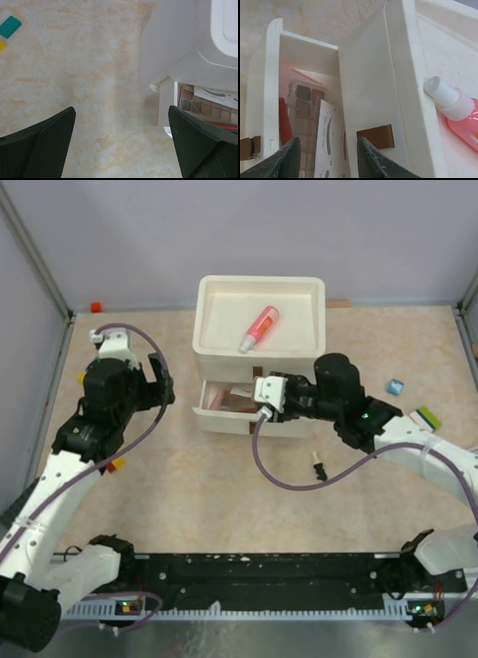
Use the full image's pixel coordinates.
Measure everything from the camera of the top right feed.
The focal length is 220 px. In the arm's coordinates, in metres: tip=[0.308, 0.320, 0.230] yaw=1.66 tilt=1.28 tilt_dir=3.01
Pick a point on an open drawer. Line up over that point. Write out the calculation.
Open drawer: at (264, 82)
Going straight down, the gripper lands at: (243, 167)
Offset right in the picture ≈ -0.031 m (measured in the arm's xy plane; from this camera angle, the point appears right of the landing spot)
Offset up in the picture ≈ 0.063 m
Picture right, in the arm's axes = (cos(yaw), sin(yaw)) = (cos(1.66), sin(1.66)) = (-0.089, 0.996)
Picture up, in the arm's axes = (-sin(yaw), cos(yaw)) = (-0.996, -0.089)
Move = offset right · picture right + offset up · picture up = -0.031 · (-0.089, 0.996) + 0.063 · (-0.996, -0.089) = (-0.060, -0.036) m
Goal = tip + move = (0.308, 0.320) + (-0.060, -0.036) = (0.248, 0.284) m
Length of the move = √((-0.060)² + (-0.036)²) = 0.070 m
Lined up before the move (within 0.02 m)? 0.070 ≥ 0.02, so no
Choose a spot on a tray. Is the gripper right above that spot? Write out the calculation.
Tray: at (444, 46)
Going straight down, the gripper lands at: (243, 167)
Offset right in the picture ≈ 0.121 m
Offset up in the picture ≈ 0.112 m
Picture right, in the arm's axes = (cos(yaw), sin(yaw)) = (cos(1.66), sin(1.66)) = (-0.089, 0.996)
Picture up, in the arm's axes = (-sin(yaw), cos(yaw)) = (-0.996, -0.089)
Move = offset right · picture right + offset up · picture up = 0.121 · (-0.089, 0.996) + 0.112 · (-0.996, -0.089) = (-0.122, 0.111) m
Goal = tip + move = (0.308, 0.320) + (-0.122, 0.111) = (0.186, 0.431) m
Length of the move = √((-0.122)² + 0.111²) = 0.165 m
Lined up (within 0.02 m)? 0.165 ≥ 0.02, so no
